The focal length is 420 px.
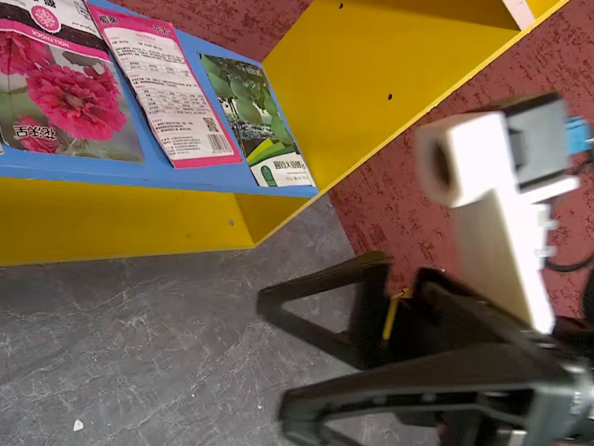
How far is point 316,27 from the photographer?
1.835 ft

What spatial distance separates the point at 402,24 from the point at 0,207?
45.2cm

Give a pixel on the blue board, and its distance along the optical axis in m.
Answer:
[56,165], 0.285 m

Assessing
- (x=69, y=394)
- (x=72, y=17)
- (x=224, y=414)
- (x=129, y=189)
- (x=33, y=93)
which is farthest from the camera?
(x=129, y=189)

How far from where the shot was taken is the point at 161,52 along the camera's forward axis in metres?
0.440

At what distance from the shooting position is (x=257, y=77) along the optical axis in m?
0.565

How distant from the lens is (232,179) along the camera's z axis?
43.5cm

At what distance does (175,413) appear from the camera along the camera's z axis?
411mm

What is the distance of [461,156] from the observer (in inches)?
6.79

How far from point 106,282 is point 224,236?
0.192 metres

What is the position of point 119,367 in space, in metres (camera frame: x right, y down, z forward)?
(-0.177, 0.134, 0.392)

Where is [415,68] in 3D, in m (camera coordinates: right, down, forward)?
(0.122, -0.151, 0.485)

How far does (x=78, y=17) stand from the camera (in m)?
0.374

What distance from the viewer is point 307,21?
0.569 meters

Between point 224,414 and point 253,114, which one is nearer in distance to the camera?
point 224,414

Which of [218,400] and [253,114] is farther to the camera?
[253,114]

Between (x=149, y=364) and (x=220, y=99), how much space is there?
28.5cm

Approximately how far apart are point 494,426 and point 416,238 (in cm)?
73.2
